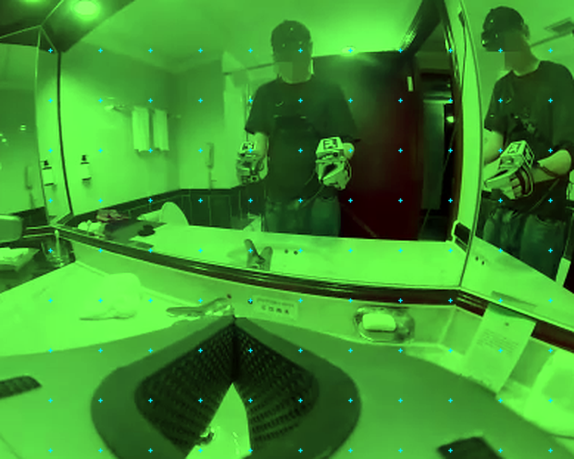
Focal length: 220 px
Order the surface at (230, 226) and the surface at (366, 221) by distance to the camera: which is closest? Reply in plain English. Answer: The surface at (366, 221) is closer.
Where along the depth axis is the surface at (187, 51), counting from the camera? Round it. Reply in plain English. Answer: Looks like 5 ft.
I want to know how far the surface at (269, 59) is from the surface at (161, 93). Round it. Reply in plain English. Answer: It comes to 3 ft.
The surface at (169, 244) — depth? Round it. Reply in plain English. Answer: I'd say 3 ft.
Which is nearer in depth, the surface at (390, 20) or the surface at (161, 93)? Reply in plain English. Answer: The surface at (390, 20) is nearer.
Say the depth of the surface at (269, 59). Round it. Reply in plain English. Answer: Around 6 ft.
